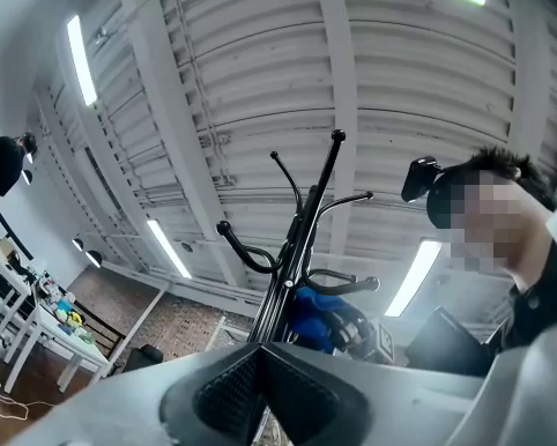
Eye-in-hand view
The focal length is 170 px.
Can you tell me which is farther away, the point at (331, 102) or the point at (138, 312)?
The point at (138, 312).
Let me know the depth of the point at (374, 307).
2.6 meters.
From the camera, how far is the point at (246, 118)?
1.7 meters.
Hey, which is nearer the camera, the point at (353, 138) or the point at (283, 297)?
The point at (283, 297).
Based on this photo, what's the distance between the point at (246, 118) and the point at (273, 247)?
1.7 meters.
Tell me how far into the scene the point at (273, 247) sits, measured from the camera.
2.6 meters.
